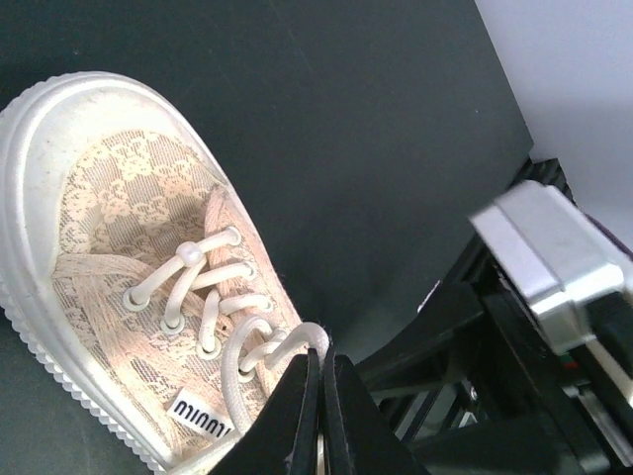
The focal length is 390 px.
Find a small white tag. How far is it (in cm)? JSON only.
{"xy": [188, 410], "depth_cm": 13.7}
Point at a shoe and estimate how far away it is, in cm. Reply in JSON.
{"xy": [135, 262], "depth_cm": 13.9}
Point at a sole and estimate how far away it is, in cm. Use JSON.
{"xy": [14, 314], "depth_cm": 14.1}
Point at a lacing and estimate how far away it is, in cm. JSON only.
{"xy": [235, 370], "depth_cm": 13.8}
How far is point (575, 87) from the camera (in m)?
0.50
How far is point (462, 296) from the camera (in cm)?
16.8
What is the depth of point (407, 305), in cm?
30.6
